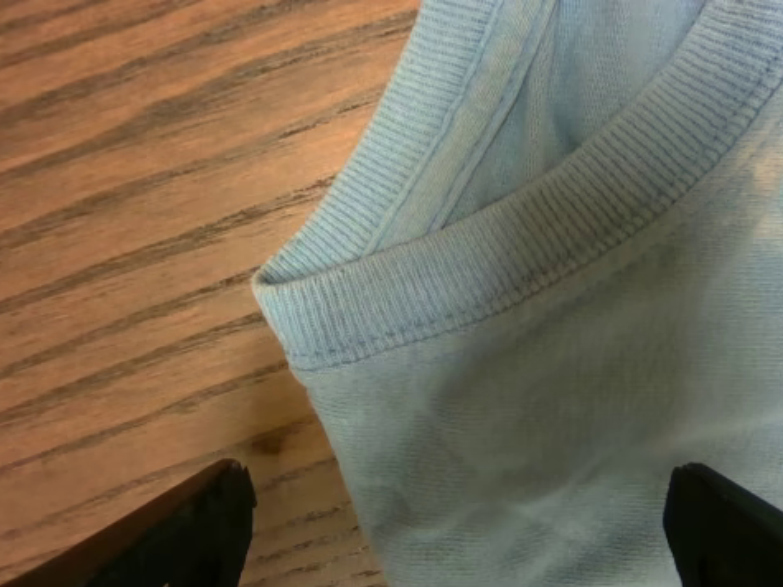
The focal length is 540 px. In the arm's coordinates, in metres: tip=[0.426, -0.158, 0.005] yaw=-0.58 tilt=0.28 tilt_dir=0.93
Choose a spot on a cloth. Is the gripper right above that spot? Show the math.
Cloth: pixel (630, 272)
Where the gripper would land: (457, 460)
Offset right in the picture ≈ 0.032 m
Offset up in the picture ≈ 0.037 m
Picture right, in the arm's axes = (cos(yaw), sin(yaw)) = (cos(-0.58), sin(-0.58)) = (0.836, -0.548)
Picture up, in the arm's axes = (-sin(yaw), cos(yaw)) = (0.548, 0.836)
Move = offset right × picture right + offset up × picture up = 0.032 × (0.836, -0.548) + 0.037 × (0.548, 0.836) = (0.047, 0.013) m
Target = tip + move = (0.426, -0.158) + (0.047, 0.013) = (0.473, -0.145) m
Distance to move = √(0.047² + 0.013²) = 0.049 m
Lined up (within 0.02 m)? 0.049 ≥ 0.02, so no
